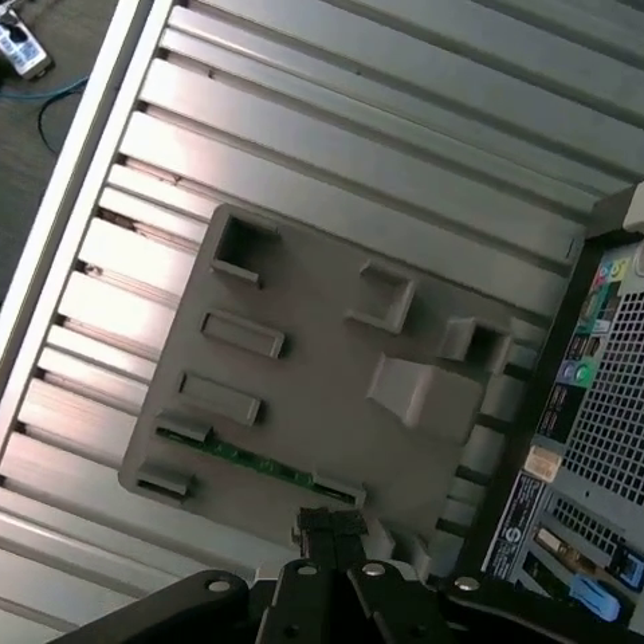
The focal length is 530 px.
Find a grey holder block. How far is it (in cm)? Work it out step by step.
Position in the image: (474, 341)
Edge pixels: (445, 333), (508, 352)
Size in pixels = sqrt((508 - 445)^2 + (352 - 333)^2) = 66 px
Physical size ≈ 4.3 cm
Depth = focal length * physical size / size in pixels = 530 * 4.3 / 66 = 34.5 cm
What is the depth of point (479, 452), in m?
0.373
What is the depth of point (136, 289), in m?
0.370
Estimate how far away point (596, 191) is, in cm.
37.3
